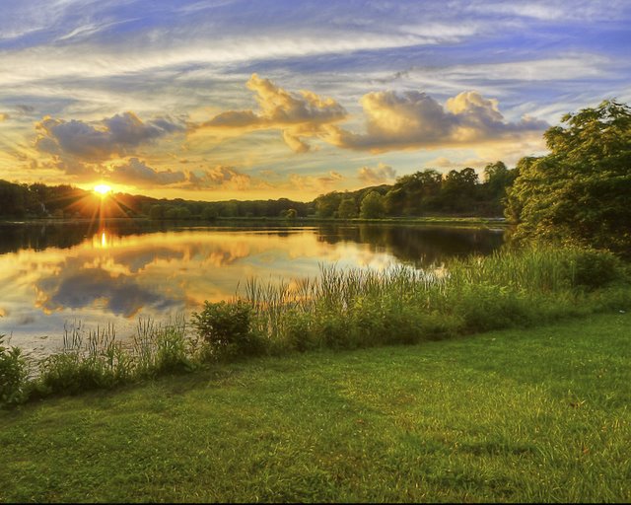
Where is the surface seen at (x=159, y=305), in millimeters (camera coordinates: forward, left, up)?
(16500, 5642, -1904)

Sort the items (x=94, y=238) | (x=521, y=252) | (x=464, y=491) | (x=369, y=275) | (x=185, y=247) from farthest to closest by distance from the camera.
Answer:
1. (x=94, y=238)
2. (x=185, y=247)
3. (x=521, y=252)
4. (x=369, y=275)
5. (x=464, y=491)

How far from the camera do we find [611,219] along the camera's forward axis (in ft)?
58.7

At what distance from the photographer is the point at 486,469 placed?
13.9 ft

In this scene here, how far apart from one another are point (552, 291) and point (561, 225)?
6.56 m

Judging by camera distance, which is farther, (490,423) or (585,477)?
(490,423)

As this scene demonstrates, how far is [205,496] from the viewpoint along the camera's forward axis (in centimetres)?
398

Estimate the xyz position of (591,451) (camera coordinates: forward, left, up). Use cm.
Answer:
(452, -273, -197)

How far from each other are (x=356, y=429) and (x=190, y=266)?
23.1 meters

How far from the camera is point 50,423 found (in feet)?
18.4

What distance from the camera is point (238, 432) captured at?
17.0 feet

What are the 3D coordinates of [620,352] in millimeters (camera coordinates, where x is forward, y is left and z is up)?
(8133, -5430, -1781)

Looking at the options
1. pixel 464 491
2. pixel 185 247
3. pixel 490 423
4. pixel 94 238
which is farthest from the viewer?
pixel 94 238

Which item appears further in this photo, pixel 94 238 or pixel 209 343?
pixel 94 238

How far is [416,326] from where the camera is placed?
9.94 meters

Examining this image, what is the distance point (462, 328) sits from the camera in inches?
417

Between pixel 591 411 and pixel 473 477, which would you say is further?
pixel 591 411

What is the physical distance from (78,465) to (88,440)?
0.54 m

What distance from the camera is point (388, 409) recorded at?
577 centimetres

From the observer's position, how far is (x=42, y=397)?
6672 millimetres

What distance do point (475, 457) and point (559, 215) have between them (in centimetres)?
1657

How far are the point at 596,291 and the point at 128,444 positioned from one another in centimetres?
1384

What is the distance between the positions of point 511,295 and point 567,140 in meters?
13.9
